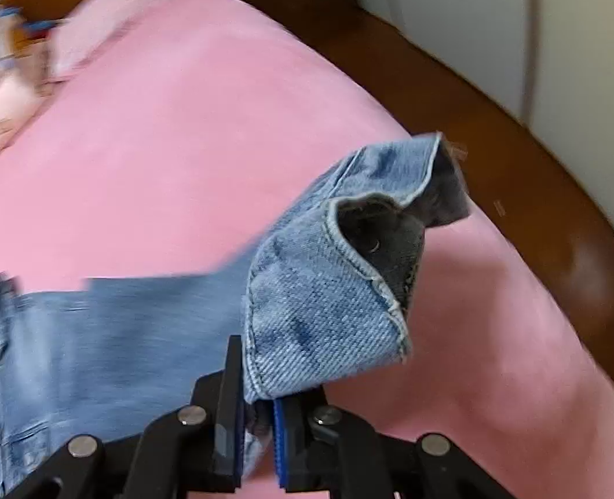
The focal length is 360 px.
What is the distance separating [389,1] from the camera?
121.2 cm

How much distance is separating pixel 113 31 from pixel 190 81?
2.719ft

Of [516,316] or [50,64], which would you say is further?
[50,64]

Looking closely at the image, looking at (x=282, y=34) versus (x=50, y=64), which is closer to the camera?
(x=282, y=34)

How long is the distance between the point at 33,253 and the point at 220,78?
460 mm

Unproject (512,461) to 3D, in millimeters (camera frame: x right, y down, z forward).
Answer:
(150, 144, 185)

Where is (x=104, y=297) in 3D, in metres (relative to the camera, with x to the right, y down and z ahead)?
(-0.201, 0.048, 0.312)

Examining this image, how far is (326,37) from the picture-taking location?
147.0 cm

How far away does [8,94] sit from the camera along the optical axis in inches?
32.02

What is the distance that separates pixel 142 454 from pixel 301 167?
343mm

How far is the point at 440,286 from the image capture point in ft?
0.879

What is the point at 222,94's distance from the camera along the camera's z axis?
515 mm

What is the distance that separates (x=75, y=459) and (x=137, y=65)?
93.7 centimetres

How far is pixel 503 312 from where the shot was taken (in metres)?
0.244

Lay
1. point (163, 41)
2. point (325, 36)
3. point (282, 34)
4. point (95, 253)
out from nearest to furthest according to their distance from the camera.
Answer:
point (95, 253)
point (282, 34)
point (163, 41)
point (325, 36)

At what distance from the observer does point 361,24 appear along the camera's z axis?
1466 millimetres

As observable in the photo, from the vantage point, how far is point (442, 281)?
10.63 inches

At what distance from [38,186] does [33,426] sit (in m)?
0.553

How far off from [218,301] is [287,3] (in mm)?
1459

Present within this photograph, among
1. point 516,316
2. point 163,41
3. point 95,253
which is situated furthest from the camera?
point 163,41

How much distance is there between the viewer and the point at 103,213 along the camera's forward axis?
469mm

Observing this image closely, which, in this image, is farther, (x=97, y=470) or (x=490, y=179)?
(x=490, y=179)

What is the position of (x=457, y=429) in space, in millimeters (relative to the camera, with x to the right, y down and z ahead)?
(108, 122, 208)
